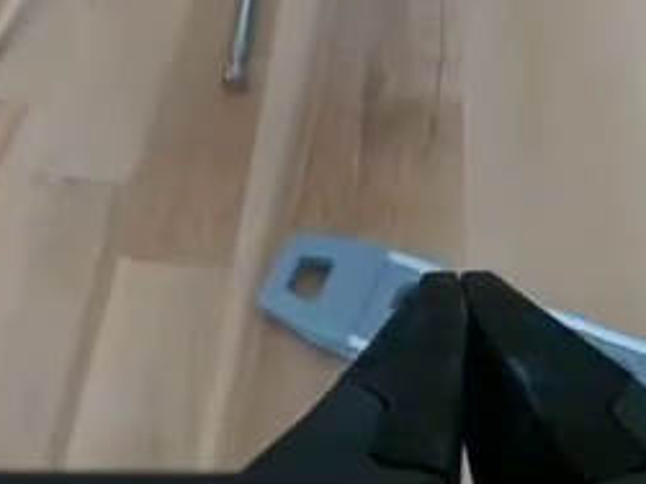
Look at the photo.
How far does the camera sit from the point at (x=68, y=410) in millimeters? No need to be exact.
=> 295 mm
I want to know how far the point at (x=611, y=384) is from the camera. Answer in millimeters. No need to be exact.
=> 72 mm
How far do you reckon the point at (x=418, y=27) is from the point at (x=232, y=119) in millimeters? No need to be exact.
=> 99 mm
Depth of the point at (x=232, y=119) from the viewer in millimeters? No need to be exact.
=> 358 mm
Which is nearer in depth, the point at (x=307, y=428) or the point at (x=410, y=130)?
=> the point at (x=307, y=428)
Could you check which is nearer to the camera, the point at (x=454, y=348) or the point at (x=418, y=27)?
=> the point at (x=454, y=348)
The point at (x=454, y=348) to the point at (x=307, y=428), how far in millimeters? No need to be exact.
=> 20 mm
